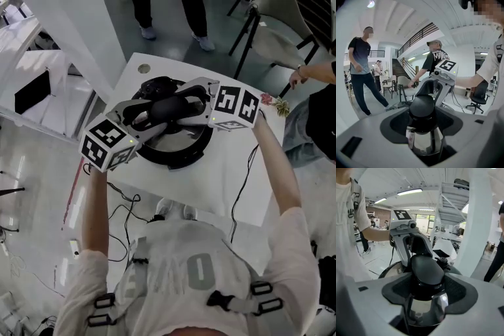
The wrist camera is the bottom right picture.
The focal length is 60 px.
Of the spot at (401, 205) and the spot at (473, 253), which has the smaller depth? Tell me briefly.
The nearer one is the spot at (473, 253).
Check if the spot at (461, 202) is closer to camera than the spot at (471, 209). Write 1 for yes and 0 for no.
0
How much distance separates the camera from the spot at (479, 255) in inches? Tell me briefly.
About 17.3in from the camera.
